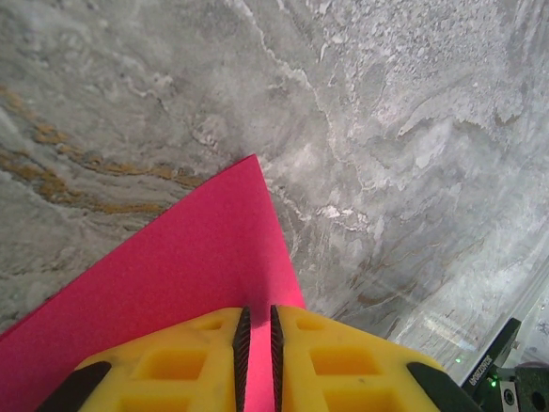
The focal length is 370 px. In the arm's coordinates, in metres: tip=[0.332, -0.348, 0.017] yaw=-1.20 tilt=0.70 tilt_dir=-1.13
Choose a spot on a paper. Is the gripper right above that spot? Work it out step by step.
Paper: pixel (182, 261)
Going straight down, the gripper lands at: (249, 318)
Gap right in the picture ≈ -0.018 m
Gap up in the picture ≈ 0.025 m
Picture right, in the arm's axes = (cos(yaw), sin(yaw)) = (cos(-1.20), sin(-1.20)) = (0.362, -0.932)
Picture up, in the arm's axes = (-sin(yaw), cos(yaw)) = (0.932, 0.362)
Move = gap right * picture right + gap up * picture up = -0.018 * (0.362, -0.932) + 0.025 * (0.932, 0.362) = (0.017, 0.026) m
Goal = tip + move = (0.332, -0.348) + (0.017, 0.026) = (0.349, -0.322) m
Distance to move = sqrt(0.017^2 + 0.026^2) = 0.031 m
Lined up (within 0.02 m)? 0.031 >= 0.02, so no
